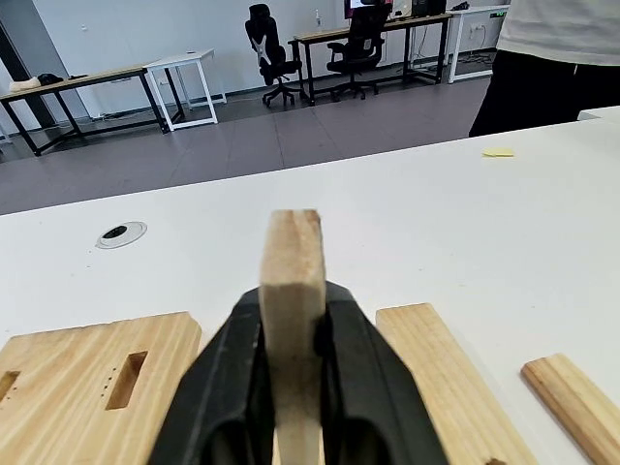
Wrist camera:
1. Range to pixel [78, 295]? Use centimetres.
27.3 cm
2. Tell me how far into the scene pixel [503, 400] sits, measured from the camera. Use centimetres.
15.1 cm
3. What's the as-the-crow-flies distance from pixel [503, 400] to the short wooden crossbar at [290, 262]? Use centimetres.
15.4 cm
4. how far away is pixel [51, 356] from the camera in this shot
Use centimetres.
17.7 cm
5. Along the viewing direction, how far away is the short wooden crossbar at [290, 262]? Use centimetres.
6.5 cm
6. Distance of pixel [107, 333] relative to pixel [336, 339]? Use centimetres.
18.4 cm
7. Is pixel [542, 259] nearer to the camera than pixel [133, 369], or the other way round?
pixel [133, 369]
